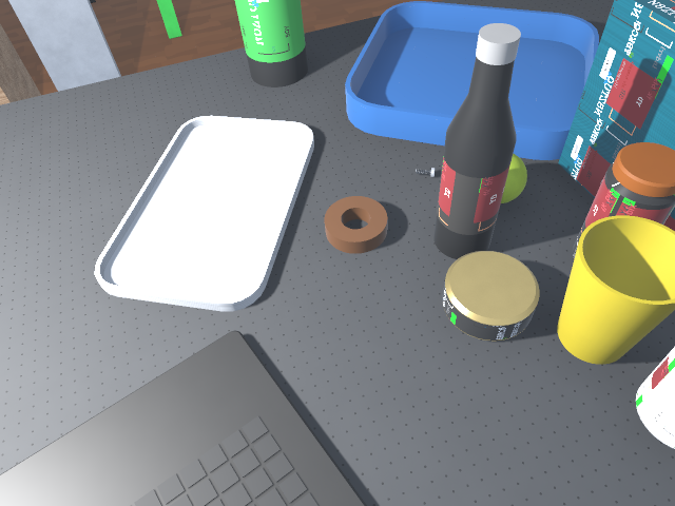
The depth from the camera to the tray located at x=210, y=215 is 0.605 meters.
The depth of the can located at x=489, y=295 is 0.473 meters.
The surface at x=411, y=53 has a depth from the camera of 0.800 meters.
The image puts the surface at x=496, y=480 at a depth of 0.406 meters.
